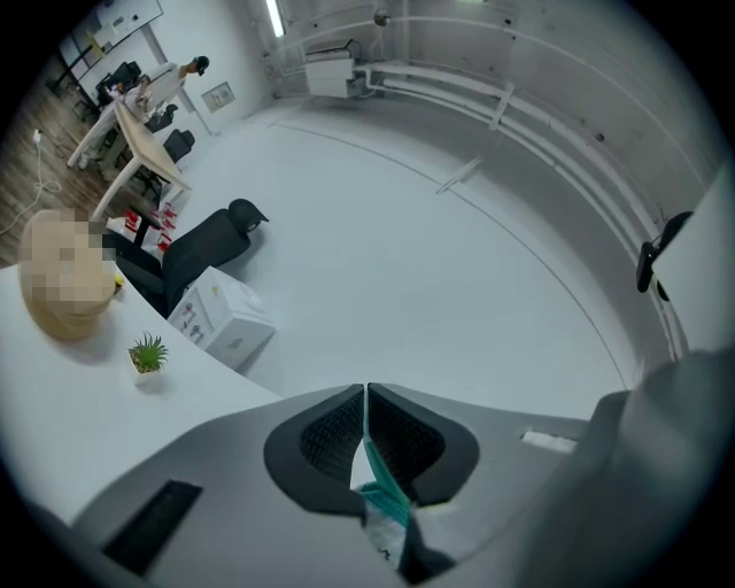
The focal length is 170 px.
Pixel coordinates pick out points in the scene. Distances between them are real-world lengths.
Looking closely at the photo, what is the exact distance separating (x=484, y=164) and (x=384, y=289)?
1.60 metres

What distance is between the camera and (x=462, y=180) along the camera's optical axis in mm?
1109

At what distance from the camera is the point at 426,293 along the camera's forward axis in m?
0.80

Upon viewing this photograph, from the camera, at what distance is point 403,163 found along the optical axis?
1.13 metres

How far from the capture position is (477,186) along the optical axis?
1.09m

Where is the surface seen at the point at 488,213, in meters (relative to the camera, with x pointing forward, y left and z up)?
(0.961, -0.818, 0.553)

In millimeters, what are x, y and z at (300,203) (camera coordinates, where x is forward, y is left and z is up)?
(1006, 425, 592)

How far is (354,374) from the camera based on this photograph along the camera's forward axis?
0.69m

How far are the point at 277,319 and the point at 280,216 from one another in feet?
2.16

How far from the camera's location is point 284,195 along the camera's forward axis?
41.01 inches

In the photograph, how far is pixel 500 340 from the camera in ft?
2.33

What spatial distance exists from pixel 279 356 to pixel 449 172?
164.7cm

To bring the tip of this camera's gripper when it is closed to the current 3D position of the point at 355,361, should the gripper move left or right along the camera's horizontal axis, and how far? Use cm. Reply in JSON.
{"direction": "left", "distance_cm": 5.4}

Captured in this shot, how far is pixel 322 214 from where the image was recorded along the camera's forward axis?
967 millimetres

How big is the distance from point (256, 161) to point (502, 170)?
92.26 inches

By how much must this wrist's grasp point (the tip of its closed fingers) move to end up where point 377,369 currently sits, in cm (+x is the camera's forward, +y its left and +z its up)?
(58.4, -3.7, -25.6)

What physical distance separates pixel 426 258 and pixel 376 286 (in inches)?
11.95

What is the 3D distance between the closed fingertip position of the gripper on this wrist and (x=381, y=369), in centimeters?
64.0

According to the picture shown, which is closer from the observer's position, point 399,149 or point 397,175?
point 397,175

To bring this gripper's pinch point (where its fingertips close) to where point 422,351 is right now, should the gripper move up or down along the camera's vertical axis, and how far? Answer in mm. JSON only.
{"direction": "down", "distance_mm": 191}

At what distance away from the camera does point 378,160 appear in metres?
1.15

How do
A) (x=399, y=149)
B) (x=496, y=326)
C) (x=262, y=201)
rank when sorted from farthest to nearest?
1. (x=399, y=149)
2. (x=262, y=201)
3. (x=496, y=326)

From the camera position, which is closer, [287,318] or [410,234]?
[287,318]

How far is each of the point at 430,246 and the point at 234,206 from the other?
43.59 inches

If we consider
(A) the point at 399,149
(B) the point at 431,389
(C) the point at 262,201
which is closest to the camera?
(B) the point at 431,389

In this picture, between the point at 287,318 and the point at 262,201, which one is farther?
the point at 262,201

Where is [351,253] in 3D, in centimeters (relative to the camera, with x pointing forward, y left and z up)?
(87.2, 7.4, 21.6)
